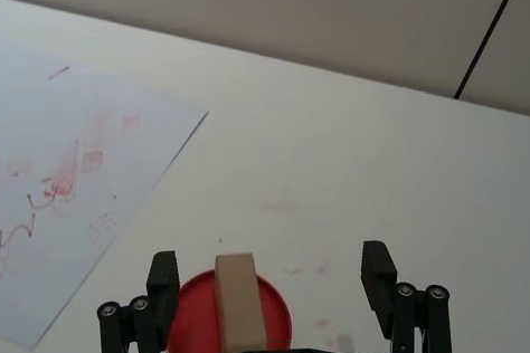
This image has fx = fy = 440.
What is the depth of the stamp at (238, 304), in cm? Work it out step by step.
Actual size: about 1.8 cm
Opposite edges: (219, 306), (261, 302)
Size in pixels = sqrt((261 - 219)^2 + (306 - 302)^2) = 42 px
Distance from the camera = focal length * actual size / size in pixels = 440 * 1.8 / 42 = 18.9 cm
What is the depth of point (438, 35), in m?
0.416
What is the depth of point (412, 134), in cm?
35.0
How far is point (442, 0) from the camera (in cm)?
39.3
